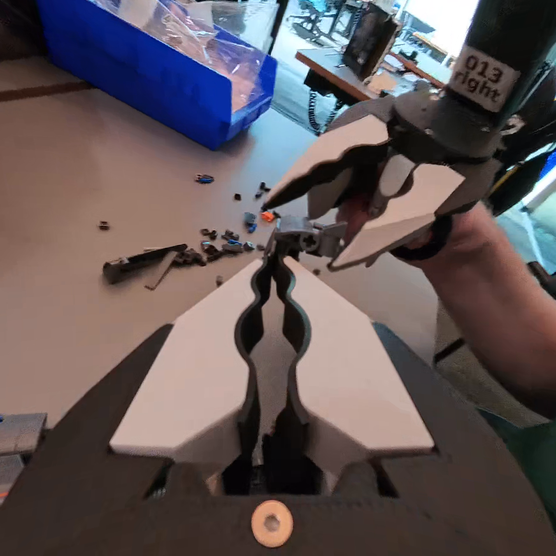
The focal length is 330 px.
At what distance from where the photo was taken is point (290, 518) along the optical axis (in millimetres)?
48

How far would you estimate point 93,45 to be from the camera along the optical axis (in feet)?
1.49

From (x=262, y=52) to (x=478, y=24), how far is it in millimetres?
442

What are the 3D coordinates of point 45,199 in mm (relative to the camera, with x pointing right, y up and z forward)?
(-220, 73, 316)

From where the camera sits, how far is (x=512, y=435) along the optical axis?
0.977 feet

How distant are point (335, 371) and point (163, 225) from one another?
0.32 metres

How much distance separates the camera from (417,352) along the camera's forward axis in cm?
37.6

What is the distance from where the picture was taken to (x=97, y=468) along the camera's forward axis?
58 millimetres

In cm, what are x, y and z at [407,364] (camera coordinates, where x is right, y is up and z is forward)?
(3.2, -2.2, 8.1)

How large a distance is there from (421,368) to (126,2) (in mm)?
553

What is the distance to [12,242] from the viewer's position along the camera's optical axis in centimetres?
27.3

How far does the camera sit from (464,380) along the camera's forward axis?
148.1 cm

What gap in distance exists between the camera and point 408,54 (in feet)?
8.01

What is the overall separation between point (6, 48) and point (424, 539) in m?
0.64

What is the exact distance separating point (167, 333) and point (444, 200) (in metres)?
0.16

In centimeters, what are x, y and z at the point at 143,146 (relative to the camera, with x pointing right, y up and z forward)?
(-17.5, 16.9, 44.0)

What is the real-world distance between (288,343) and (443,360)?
1.47 m

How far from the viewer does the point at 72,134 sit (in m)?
0.40
